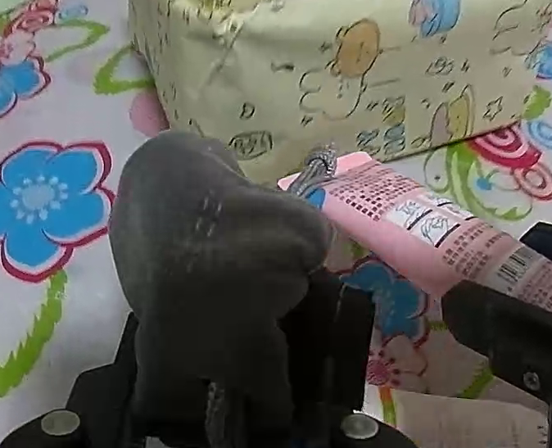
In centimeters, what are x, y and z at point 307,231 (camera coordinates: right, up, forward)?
(0.6, -0.1, 8.9)

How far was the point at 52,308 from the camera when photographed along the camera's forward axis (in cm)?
19.5

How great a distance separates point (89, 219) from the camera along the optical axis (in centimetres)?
22.7

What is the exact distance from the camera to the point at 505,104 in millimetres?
257

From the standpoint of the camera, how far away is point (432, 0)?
0.182m

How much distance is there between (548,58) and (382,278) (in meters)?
0.271

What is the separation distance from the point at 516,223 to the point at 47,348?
0.739 ft

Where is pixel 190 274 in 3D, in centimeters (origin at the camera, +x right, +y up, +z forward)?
(-1.4, -0.8, 7.9)

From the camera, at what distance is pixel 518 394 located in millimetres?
171

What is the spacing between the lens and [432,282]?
14.2 centimetres

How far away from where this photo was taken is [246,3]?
30.8 centimetres

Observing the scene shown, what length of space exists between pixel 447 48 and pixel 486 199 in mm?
83

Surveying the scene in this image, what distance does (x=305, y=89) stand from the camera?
189mm

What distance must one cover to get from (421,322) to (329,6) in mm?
127

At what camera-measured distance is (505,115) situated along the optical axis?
0.264 m

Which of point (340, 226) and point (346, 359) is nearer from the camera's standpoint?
point (346, 359)

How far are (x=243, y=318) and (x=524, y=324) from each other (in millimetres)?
73

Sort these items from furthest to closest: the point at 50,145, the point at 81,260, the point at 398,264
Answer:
the point at 50,145 > the point at 81,260 > the point at 398,264

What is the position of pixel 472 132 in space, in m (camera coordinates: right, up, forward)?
(0.111, 0.049, 0.262)

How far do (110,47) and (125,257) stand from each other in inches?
11.36

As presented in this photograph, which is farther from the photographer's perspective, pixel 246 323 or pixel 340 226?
pixel 340 226

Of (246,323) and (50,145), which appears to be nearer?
(246,323)

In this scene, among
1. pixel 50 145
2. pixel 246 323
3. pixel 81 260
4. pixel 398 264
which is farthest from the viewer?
pixel 50 145
